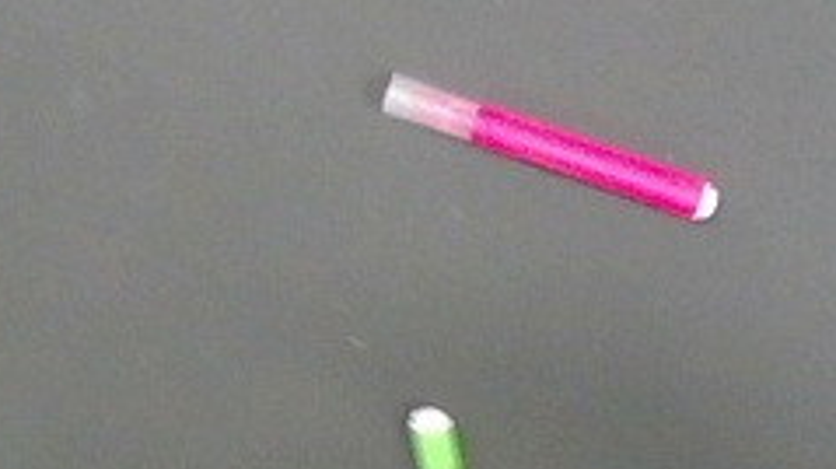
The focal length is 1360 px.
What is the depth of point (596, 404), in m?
0.554
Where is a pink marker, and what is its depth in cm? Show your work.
Pixel: (484, 124)
Edge pixels: (385, 91), (716, 205)
Size in the image = √((716 - 385)² + (205 - 91)²) = 350 px
Physical size ≈ 13.4 cm
Depth = focal length · physical size / size in the image = 1360 · 13.4 / 350 = 52.1 cm
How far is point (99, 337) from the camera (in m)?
0.569
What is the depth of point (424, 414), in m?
0.557
